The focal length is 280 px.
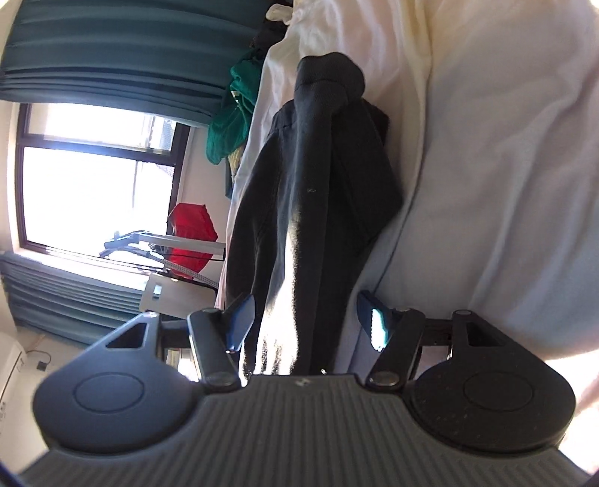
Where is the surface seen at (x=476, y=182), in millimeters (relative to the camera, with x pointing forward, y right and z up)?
(108, 77, 23)

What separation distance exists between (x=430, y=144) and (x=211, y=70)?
1.540 m

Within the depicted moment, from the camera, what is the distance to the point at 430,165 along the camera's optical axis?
138 millimetres

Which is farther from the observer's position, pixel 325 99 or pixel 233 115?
pixel 233 115

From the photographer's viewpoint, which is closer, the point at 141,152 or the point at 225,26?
the point at 225,26

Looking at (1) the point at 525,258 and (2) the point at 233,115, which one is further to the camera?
(2) the point at 233,115

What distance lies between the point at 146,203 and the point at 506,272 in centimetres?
205.4

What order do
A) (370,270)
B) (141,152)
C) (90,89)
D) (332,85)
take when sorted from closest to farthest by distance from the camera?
(332,85), (370,270), (90,89), (141,152)

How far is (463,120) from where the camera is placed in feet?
0.386

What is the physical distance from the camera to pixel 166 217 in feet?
5.956

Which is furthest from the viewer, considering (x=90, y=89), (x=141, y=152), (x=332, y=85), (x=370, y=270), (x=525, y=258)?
(x=141, y=152)

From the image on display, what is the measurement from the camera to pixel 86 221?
64.15 inches

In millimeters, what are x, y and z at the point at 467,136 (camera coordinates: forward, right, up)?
(115, 80, 48)

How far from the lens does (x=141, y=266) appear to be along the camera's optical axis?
1895 mm

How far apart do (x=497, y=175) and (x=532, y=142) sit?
2.3cm

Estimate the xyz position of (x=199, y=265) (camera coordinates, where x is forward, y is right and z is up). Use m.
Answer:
(1.316, -0.527, -0.158)

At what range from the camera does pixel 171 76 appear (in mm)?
1230

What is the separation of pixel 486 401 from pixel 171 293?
1.327m

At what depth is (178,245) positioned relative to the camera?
1.116m

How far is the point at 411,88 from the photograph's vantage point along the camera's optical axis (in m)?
0.155

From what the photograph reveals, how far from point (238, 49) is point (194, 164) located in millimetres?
737

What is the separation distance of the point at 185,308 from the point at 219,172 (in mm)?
865

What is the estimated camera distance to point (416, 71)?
150mm
